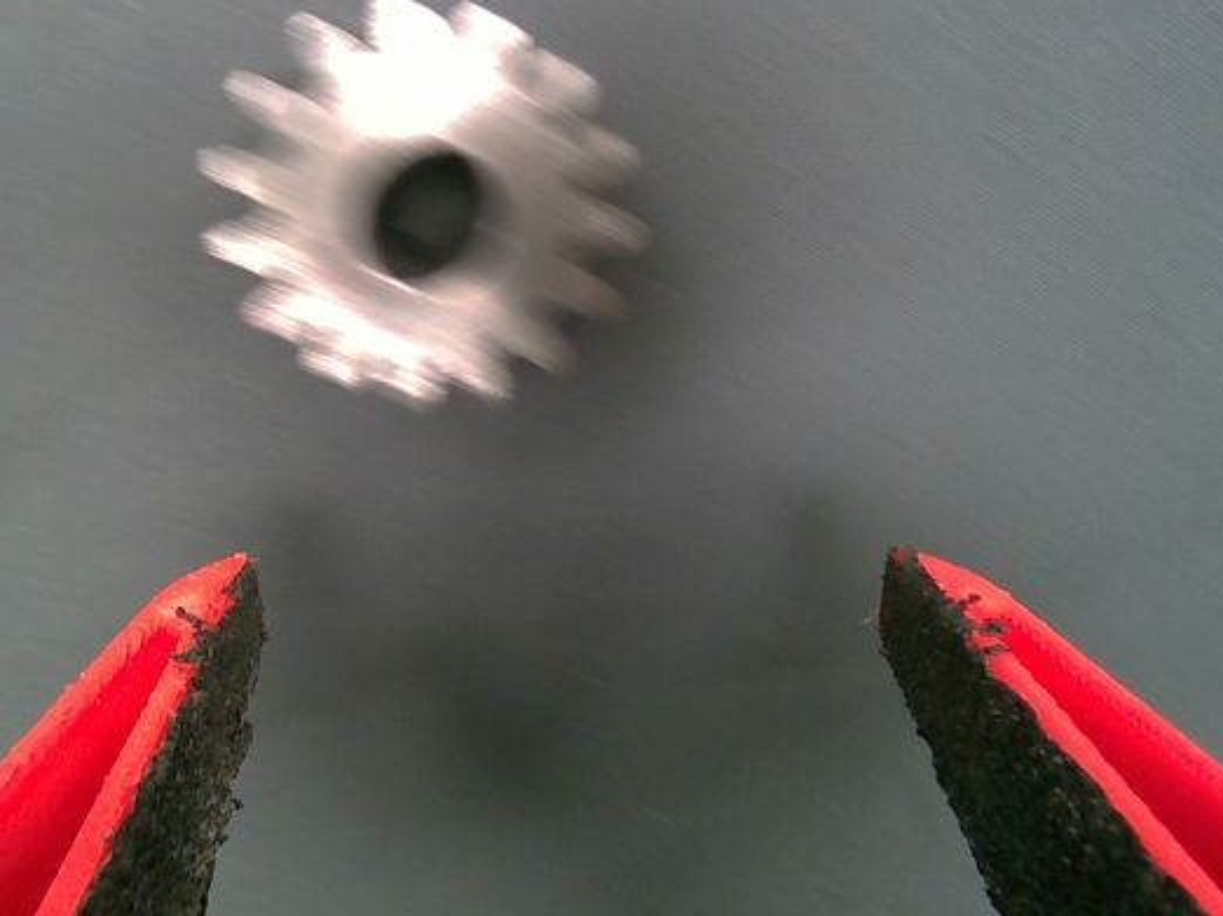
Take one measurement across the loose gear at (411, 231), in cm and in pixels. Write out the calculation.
Physical size: about 5.0 cm
Edge pixels: (357, 386), (488, 15)
Apparent size = sqrt((488 - 357)^2 + (386 - 15)^2) = 393 px
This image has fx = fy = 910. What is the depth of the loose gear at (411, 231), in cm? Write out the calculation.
Depth = focal length * physical size / apparent size = 910 * 5.0 / 393 = 11.6 cm
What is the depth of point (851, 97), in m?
0.12
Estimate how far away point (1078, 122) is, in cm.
12.0
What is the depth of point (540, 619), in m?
0.14
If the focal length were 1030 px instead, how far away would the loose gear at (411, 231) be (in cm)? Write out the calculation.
Depth = focal length * physical size / apparent size = 1030 * 5.0 / 393 = 13.1 cm
